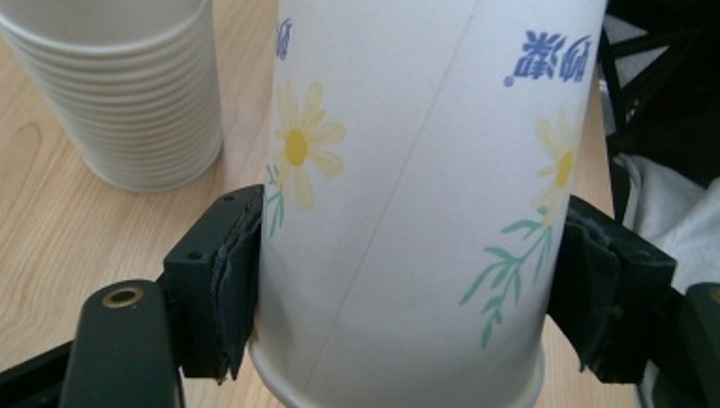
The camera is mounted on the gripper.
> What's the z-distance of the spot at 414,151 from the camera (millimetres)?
roughly 61 mm
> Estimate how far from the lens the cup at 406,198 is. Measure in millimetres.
roughly 63 mm
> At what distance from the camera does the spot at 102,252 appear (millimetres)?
roughly 190 mm
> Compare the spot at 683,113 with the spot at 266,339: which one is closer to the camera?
the spot at 266,339
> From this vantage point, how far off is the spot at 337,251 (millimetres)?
roughly 69 mm
